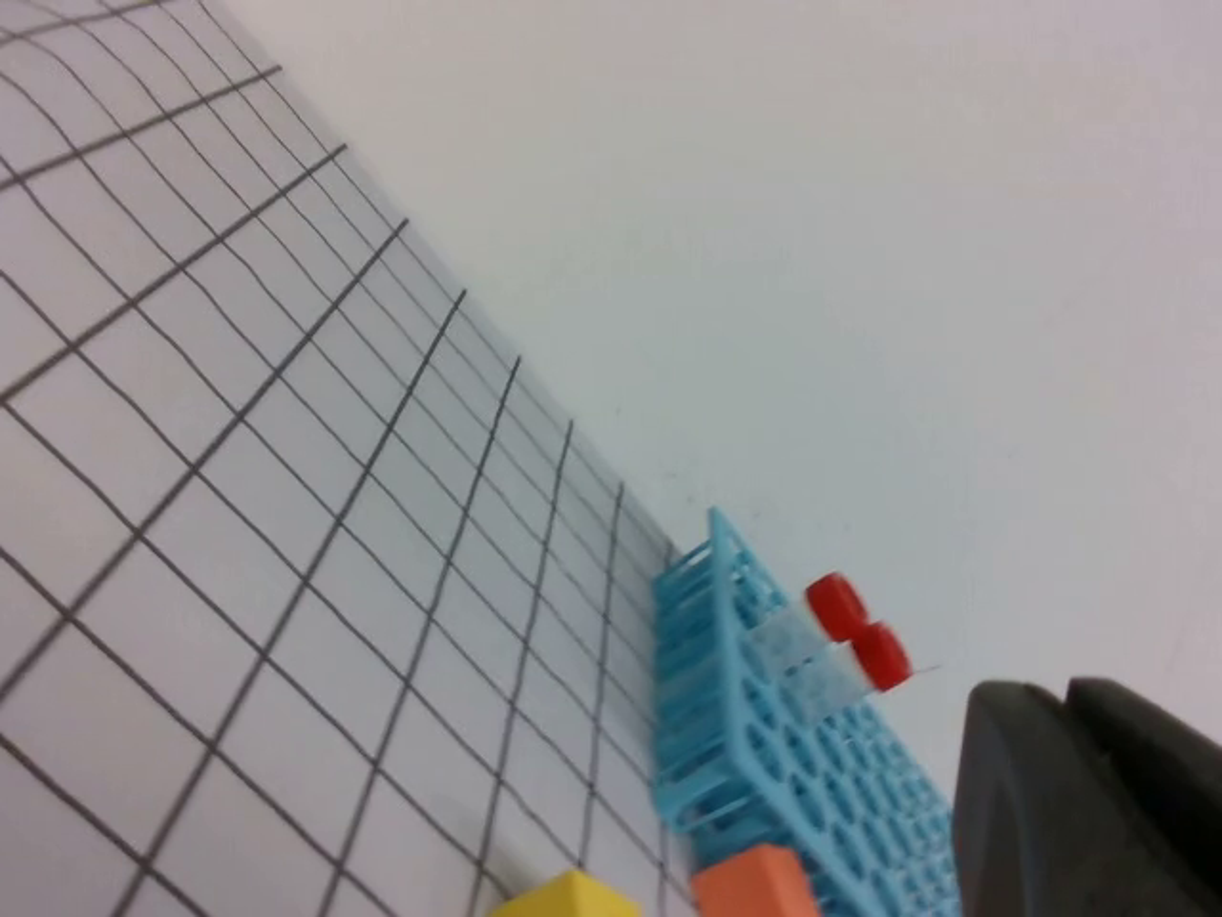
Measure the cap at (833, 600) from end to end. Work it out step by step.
Real span ≈ 2.8 cm
Opposite edges: (820, 580), (855, 635)
Span in pixels = √((855 − 820)² + (635 − 580)²) = 65 px
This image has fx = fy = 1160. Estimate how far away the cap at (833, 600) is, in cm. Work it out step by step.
Depth = focal length × real span ÷ span in pixels = 1160 × 2.8 ÷ 65 = 50.0 cm
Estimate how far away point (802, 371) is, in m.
0.66
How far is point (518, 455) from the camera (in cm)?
58.0
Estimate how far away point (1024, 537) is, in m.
0.71
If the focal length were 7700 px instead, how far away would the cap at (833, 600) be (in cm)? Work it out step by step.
Depth = focal length × real span ÷ span in pixels = 7700 × 2.8 ÷ 65 = 331.7 cm
